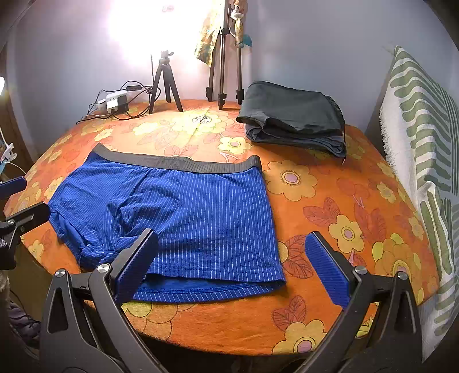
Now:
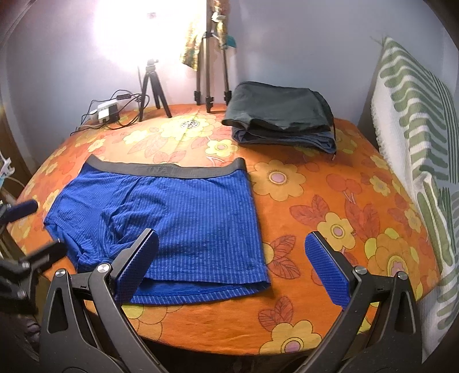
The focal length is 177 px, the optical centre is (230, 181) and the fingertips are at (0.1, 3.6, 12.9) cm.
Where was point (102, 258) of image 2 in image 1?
[107, 251]
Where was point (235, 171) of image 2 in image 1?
[250, 169]
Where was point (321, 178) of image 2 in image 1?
[332, 181]
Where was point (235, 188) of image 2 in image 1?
[250, 185]
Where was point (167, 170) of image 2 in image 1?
[180, 163]
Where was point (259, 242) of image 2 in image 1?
[274, 240]
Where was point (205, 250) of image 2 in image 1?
[220, 246]
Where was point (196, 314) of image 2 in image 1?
[208, 313]
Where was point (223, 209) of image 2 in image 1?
[239, 206]
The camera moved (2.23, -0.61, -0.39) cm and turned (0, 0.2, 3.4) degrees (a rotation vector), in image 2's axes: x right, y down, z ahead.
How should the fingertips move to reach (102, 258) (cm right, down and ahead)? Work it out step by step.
Same point in image 1: (107, 251)
Lens distortion: too large to triangulate
Depth ≈ 17.3 cm
Right of the camera ≈ -17.1 cm
Down from the camera ≈ 10.3 cm
Offset = (right, down, depth) - fingertips = (-17.1, 10.3, 17.3) - (0.1, 3.6, 12.9) = (-17.2, 6.7, 4.4) cm
Between the fingers? no
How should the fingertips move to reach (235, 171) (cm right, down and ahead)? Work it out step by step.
Same point in image 1: (250, 169)
Lens distortion: small
Without the rotation = (250, 169) rotated by (0, -0.2, -3.4) degrees = (249, 168)
Shift in x = 249 - 235 = 14 px
Pixels from centre = 249 - 230 = 19 px
Depth = (focal length × move right - pixels from centre × move ahead) / shift = (177 × 2.23 - 19 × (-0.39)) / 14 = (394.71 - (-7.41)) / 14 = 402.12 / 14 = 28.7 cm
Right of the camera = (x - centre x) × depth / focal length = (235 - 230) × 28.7 / 177 = 0.8 cm
Down from the camera = (y - centre y) × depth / focal length = (171 - 181) × 28.7 / 177 = -1.6 cm
Offset = (right, down, depth) - fingertips = (0.8, -1.6, 28.7) - (0.1, 3.6, 12.9) = (0.7, -5.2, 15.8) cm
Between the fingers? no
